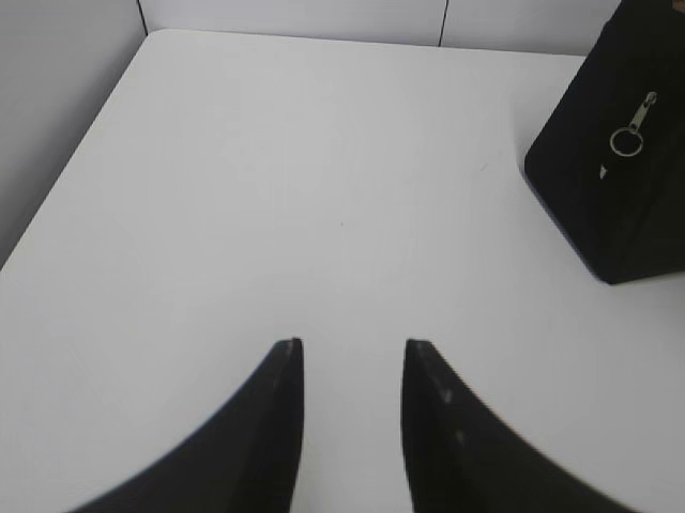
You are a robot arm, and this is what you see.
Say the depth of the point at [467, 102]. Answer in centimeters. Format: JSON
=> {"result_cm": 59.8}
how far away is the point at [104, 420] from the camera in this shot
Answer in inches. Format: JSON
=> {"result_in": 13.5}
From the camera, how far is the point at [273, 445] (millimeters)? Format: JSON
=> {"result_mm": 81}
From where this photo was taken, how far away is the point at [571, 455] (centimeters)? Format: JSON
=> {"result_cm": 33.8}
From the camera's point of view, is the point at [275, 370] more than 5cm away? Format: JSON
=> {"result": true}
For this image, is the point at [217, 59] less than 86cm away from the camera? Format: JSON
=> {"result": true}
